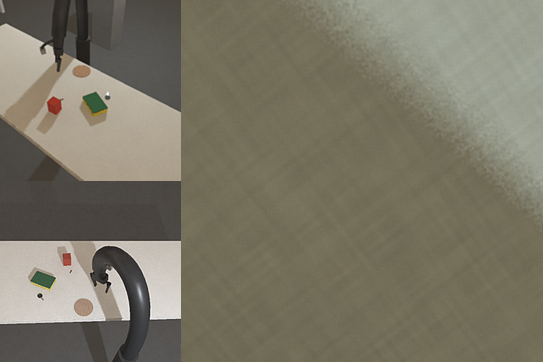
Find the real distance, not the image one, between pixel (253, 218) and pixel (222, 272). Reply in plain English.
About 1.4 cm, straight-line.
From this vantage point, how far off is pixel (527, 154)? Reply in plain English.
Looks like 15.1 cm.
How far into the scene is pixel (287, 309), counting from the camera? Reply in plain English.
Somewhere near 14.5 cm.
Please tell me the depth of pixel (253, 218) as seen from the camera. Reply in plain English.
It's 14.0 cm away.
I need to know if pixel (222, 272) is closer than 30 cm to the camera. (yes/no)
Yes
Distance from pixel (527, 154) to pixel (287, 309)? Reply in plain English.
About 6.4 cm.
